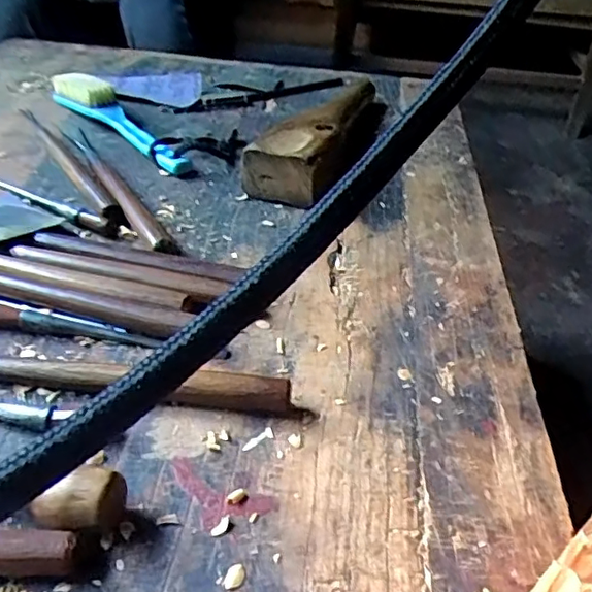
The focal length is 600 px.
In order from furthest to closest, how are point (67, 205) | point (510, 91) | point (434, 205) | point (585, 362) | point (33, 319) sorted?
point (510, 91) > point (585, 362) > point (434, 205) > point (67, 205) > point (33, 319)

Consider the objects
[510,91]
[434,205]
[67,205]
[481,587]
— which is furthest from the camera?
[510,91]

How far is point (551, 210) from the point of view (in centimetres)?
155.1

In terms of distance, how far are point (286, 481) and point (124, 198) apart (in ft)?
0.936

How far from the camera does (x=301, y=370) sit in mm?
355

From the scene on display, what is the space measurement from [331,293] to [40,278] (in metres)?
0.193

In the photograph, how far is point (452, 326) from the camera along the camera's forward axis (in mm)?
398

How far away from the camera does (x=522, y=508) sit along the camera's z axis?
0.956ft

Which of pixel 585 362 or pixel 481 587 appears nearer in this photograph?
pixel 481 587

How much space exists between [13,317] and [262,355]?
0.155m

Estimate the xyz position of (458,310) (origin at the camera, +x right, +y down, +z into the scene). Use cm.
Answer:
(11.1, 1.0, 41.2)

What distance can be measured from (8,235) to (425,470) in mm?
319

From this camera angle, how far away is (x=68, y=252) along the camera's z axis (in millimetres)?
417

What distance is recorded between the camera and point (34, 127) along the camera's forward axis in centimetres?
60.3

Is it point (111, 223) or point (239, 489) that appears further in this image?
point (111, 223)

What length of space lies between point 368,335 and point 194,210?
199 millimetres

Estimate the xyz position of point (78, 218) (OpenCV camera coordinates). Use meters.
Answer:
(-0.167, -0.060, 0.465)

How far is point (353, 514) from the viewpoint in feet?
0.923

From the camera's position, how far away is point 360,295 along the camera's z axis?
0.416 m

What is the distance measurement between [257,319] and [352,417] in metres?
0.096

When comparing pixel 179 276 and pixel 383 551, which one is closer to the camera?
pixel 383 551

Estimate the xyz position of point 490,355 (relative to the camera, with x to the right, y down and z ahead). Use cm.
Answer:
(12.2, 3.7, 37.8)

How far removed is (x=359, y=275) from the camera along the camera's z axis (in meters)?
0.434
